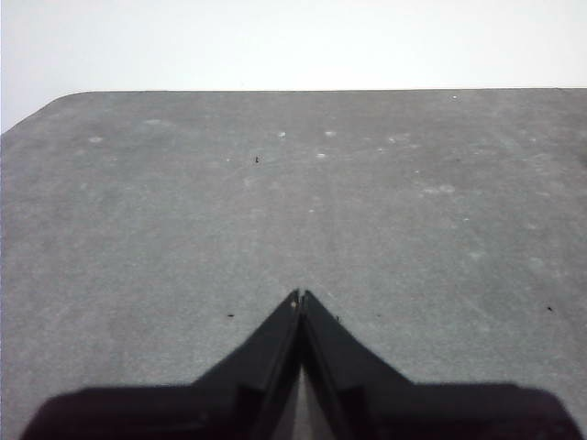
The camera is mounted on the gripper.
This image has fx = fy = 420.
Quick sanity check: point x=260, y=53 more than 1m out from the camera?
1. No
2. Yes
1
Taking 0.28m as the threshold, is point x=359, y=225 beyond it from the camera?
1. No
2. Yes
2
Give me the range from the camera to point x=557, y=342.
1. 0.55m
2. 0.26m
2
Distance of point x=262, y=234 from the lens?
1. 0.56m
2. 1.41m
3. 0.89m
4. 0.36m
4
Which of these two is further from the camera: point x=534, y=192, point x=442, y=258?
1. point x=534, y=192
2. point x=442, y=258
1
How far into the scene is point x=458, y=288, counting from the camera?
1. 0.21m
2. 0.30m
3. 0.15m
2
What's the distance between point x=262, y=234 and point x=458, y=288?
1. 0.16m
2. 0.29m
1
